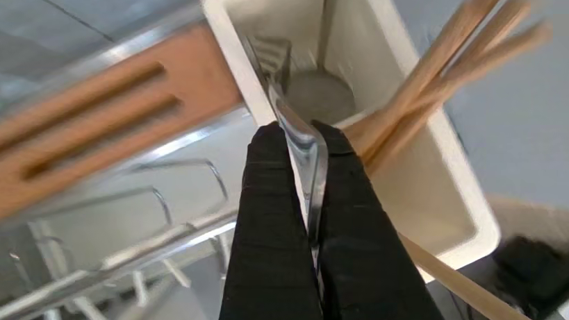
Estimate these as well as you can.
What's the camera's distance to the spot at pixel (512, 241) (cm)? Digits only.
71.8
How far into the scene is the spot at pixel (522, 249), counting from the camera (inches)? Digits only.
27.0
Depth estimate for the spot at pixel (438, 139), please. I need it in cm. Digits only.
22.0
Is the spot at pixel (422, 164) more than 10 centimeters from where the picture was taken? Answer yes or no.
yes
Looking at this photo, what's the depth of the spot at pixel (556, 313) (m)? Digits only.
0.525
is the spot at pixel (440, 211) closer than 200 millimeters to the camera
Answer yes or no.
no
